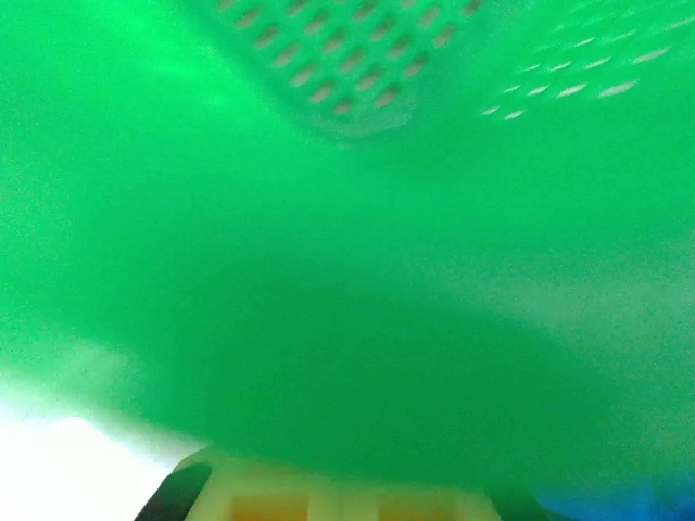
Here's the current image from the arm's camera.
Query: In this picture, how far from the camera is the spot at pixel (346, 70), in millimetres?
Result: approximately 119 millimetres
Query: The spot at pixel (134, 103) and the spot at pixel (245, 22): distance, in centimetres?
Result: approximately 3.7 centimetres
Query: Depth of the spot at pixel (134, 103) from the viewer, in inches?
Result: approximately 4.4 inches
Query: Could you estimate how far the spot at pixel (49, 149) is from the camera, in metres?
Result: approximately 0.109 metres
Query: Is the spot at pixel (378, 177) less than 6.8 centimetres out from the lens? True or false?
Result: false
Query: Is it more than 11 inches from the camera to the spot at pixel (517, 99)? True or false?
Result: false
